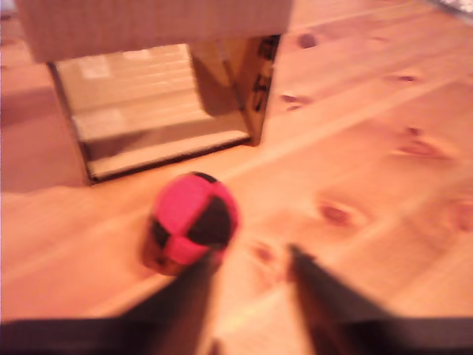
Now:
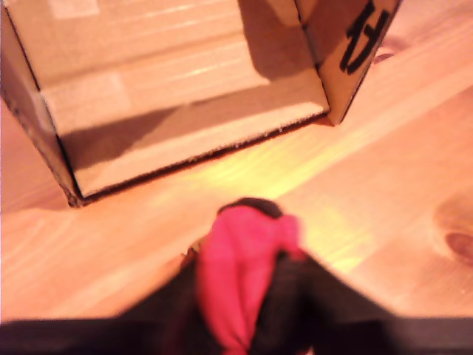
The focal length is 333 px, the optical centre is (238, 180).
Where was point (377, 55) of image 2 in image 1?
[290, 106]
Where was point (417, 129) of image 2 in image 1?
[309, 149]
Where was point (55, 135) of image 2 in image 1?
[77, 141]
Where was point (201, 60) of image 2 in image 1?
[169, 103]
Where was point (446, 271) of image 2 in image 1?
[316, 225]
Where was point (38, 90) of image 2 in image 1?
[71, 116]
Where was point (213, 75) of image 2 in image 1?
[176, 112]
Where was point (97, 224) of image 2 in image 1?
[99, 195]
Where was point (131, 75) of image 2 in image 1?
[126, 110]
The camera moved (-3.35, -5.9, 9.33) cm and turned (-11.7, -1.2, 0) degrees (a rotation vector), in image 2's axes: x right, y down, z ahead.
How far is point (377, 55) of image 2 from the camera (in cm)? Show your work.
Same point in image 1: (290, 106)
Lens distortion: small
With the camera's turn undone = (290, 106) rotated by (11.7, 1.2, 0) degrees = (301, 30)
Disparity in x = 301 - 377 = -76 px
Pixels from centre = 301 - 238 = 63 px
Depth = (focal length * move right - pixels from centre * move ahead) / disparity = (333 * (-3.35) - 63 * 9.33) / (-76) = (-1115.55 - 587.79) / (-76) = -1703.34 / (-76) = 22.4 cm
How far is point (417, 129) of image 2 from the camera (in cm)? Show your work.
Same point in image 1: (309, 149)
Lens distortion: small
With the camera's turn undone = (309, 149) rotated by (11.7, 1.2, 0) degrees = (319, 78)
Disparity in x = 319 - 417 = -98 px
Pixels from centre = 319 - 238 = 81 px
Depth = (focal length * move right - pixels from centre * move ahead) / disparity = (333 * (-3.35) - 81 * 9.33) / (-98) = (-1115.55 - 755.73) / (-98) = -1871.28 / (-98) = 19.1 cm
